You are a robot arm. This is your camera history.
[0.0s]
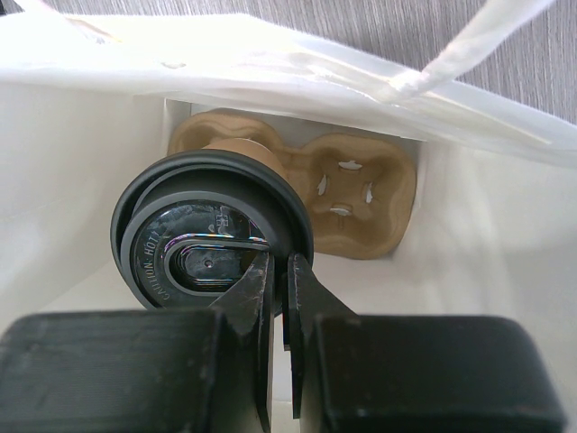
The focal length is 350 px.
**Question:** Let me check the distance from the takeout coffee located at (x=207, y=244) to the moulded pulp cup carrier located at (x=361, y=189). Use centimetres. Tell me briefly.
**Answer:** Estimated: 23.0 centimeters.

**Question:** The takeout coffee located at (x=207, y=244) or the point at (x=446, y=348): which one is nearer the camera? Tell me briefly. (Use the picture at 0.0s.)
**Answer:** Closer: the point at (x=446, y=348)

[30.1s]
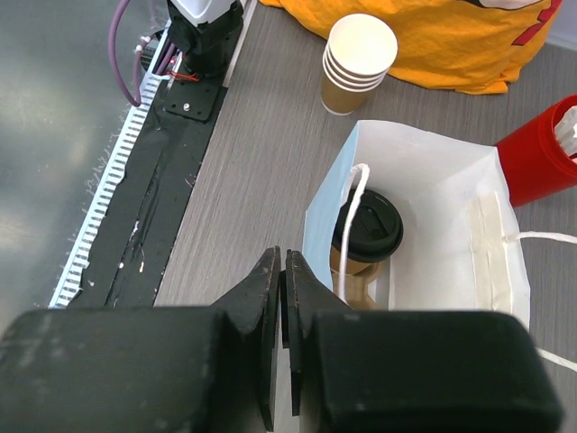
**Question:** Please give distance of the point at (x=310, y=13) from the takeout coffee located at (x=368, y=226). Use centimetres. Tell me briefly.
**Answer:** Roughly 37.6 centimeters in a straight line.

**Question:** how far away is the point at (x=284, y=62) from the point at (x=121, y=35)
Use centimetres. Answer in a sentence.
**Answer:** I'd say 26.8 centimeters.

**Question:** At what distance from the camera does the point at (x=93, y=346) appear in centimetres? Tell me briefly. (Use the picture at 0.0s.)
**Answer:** Close to 3.2 centimeters.

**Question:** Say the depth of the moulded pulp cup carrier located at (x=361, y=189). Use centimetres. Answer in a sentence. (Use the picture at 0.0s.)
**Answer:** It's roughly 34.4 centimeters from the lens.

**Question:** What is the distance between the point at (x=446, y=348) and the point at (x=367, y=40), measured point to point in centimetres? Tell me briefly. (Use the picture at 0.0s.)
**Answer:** About 32.3 centimeters, straight-line.

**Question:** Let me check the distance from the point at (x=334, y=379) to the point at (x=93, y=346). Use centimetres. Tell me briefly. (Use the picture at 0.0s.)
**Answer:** Somewhere around 2.3 centimeters.

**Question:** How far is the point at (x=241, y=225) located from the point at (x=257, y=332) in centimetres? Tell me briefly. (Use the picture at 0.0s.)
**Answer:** Around 7.0 centimeters.

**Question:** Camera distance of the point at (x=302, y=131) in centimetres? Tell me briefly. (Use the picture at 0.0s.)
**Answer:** About 33.3 centimeters from the camera.

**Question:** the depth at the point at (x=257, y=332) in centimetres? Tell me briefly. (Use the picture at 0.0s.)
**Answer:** Estimated at 7.6 centimeters.

